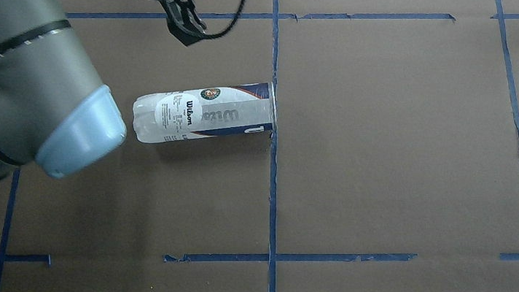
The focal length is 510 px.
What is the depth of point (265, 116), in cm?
76.7
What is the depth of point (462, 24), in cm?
89.6
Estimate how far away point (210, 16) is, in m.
0.896
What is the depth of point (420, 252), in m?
0.762
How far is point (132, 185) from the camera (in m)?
0.791
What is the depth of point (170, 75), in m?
0.855
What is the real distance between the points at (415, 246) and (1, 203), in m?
0.634
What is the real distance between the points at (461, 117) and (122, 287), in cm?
58.3
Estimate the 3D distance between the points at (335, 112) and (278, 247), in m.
0.229
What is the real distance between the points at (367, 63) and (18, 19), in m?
0.585
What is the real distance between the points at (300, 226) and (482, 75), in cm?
39.4
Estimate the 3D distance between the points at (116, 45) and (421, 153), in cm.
54.2
